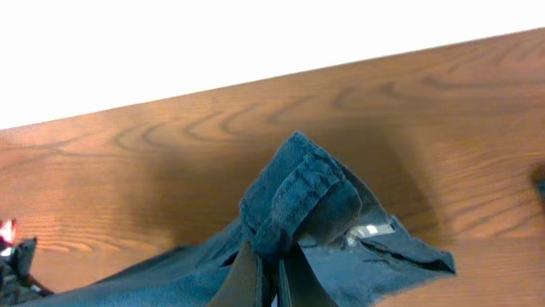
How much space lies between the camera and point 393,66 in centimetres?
53.6

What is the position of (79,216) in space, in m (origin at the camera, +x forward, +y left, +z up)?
(0.628, 0.437, -0.147)

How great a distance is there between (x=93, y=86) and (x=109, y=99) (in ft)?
0.191

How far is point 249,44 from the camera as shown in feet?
1.713

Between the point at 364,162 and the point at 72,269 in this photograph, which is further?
the point at 72,269

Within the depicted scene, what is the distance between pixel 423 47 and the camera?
52.9cm

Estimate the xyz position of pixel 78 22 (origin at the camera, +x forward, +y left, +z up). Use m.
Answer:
(0.470, 0.329, 0.223)

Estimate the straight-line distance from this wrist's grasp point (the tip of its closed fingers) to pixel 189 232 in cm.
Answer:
48.5

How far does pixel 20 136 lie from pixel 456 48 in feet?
3.653

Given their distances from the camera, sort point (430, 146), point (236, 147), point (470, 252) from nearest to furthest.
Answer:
point (470, 252) < point (430, 146) < point (236, 147)

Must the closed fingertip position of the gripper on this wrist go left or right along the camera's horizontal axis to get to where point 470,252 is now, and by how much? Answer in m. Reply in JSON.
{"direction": "right", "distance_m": 0.294}

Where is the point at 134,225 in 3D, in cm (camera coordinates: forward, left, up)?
(57.8, 28.4, -15.4)

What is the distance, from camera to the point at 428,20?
1.537ft

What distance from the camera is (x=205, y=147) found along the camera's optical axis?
1.953 ft

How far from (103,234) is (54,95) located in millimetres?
371

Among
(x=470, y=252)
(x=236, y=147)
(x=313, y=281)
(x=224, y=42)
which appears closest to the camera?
(x=313, y=281)

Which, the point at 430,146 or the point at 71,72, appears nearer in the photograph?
the point at 430,146

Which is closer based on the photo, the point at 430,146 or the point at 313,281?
the point at 313,281

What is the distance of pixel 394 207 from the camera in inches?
17.71

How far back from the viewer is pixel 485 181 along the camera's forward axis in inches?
16.76

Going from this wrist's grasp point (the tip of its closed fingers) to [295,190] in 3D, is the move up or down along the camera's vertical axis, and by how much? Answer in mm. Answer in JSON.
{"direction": "up", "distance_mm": 22}

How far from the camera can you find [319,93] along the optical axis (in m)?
0.561

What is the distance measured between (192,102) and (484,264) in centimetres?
62.0

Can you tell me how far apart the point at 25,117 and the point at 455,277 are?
3.511ft

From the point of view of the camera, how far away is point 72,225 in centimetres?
62.5

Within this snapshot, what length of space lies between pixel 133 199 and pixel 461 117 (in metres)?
0.661

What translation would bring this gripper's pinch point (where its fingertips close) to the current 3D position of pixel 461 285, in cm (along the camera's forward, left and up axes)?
(29.6, -27.3, -15.5)
